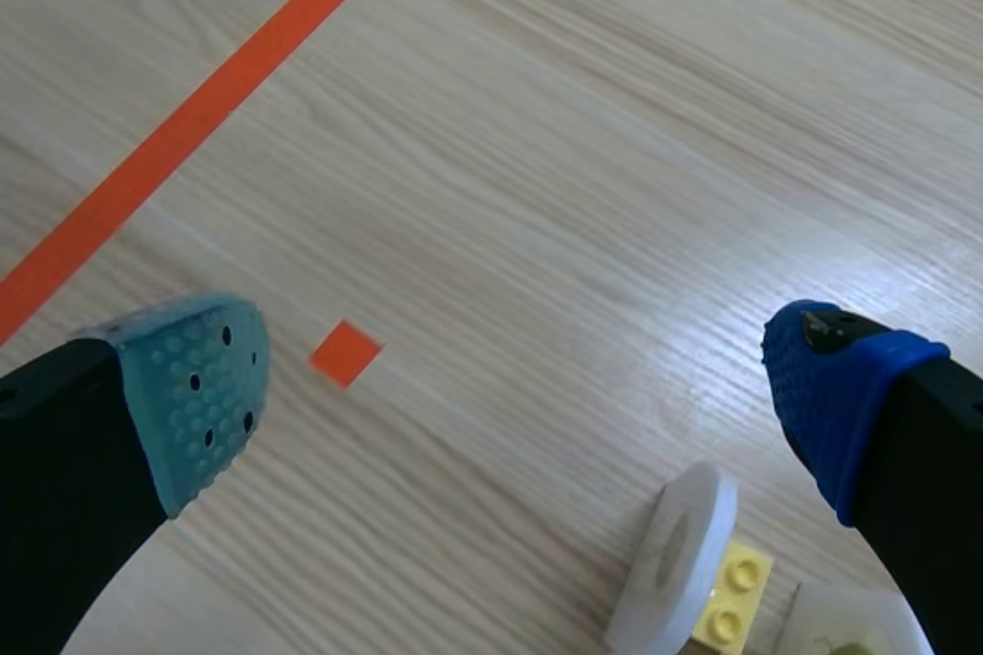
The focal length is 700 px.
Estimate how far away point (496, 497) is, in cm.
24.2
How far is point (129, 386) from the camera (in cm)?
8.9
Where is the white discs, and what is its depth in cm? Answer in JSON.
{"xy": [677, 564], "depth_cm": 17.3}
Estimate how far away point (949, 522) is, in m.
0.080
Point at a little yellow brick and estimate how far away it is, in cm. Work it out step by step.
Location: (732, 595)
Edge pixels: (713, 651), (754, 548)
Size in the image = √((754 - 713)² + (651 - 548)²) = 111 px
Real size ≈ 3.3 cm
Distance = focal length × real size / size in the image = 700 × 3.3 / 111 = 20.8 cm
